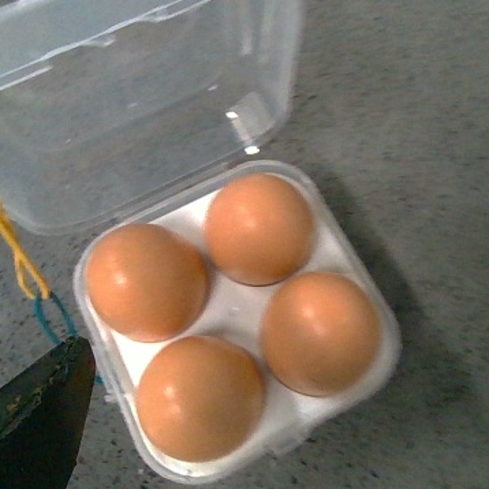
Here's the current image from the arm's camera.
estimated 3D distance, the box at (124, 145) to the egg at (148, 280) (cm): 6
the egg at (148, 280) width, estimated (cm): 4
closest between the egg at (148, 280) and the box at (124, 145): egg
